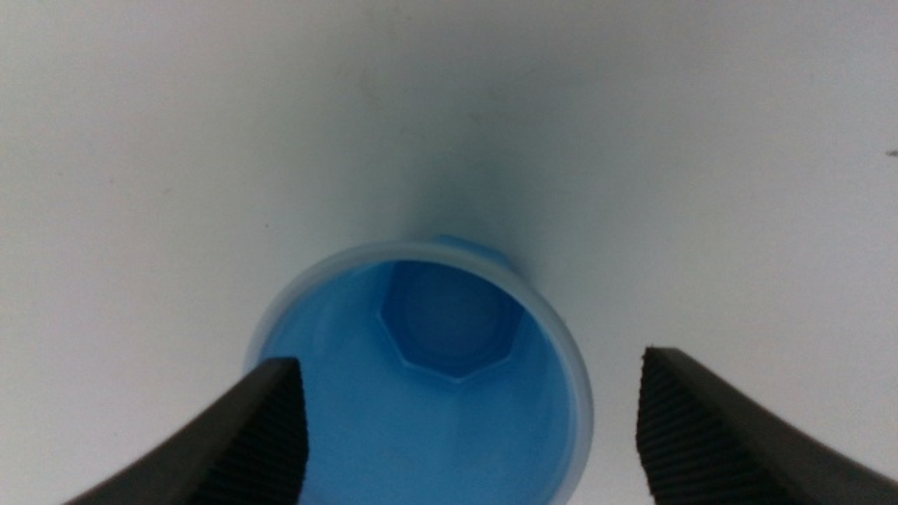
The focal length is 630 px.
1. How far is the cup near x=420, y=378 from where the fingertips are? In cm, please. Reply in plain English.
The distance separating the cup near x=420, y=378 from the fingertips is 7.3 cm.
